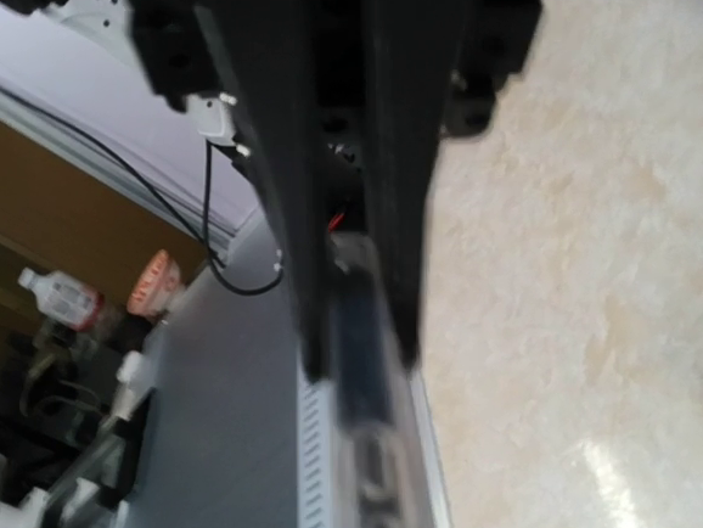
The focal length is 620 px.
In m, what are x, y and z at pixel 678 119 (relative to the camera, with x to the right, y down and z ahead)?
(0.191, -0.084, 0.334)

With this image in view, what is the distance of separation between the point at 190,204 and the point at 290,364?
412 mm

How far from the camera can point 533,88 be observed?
1.558 ft

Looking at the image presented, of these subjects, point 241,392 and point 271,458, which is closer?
point 271,458

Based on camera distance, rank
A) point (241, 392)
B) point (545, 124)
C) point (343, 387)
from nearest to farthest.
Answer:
point (343, 387)
point (545, 124)
point (241, 392)

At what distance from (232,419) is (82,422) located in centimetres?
322.6

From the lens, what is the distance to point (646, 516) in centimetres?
23.5

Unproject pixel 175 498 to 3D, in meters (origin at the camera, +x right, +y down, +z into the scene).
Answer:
(-0.181, 0.241, 0.601)

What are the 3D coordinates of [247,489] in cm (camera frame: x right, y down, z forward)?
(-8.7, 18.9, 49.7)

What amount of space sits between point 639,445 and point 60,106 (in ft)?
2.571

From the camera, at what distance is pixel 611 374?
0.288 meters

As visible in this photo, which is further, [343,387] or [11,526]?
[11,526]

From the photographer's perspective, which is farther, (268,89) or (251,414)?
(251,414)

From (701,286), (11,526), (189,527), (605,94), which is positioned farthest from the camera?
(11,526)

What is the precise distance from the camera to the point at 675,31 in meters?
0.371

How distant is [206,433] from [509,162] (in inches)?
16.02

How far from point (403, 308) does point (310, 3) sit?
0.207ft

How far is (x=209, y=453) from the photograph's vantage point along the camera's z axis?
594mm

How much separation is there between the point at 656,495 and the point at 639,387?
0.053 m

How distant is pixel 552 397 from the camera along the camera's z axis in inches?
12.20

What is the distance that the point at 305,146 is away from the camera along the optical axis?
4.49 inches

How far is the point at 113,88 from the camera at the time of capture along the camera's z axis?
0.762m

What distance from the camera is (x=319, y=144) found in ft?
0.382
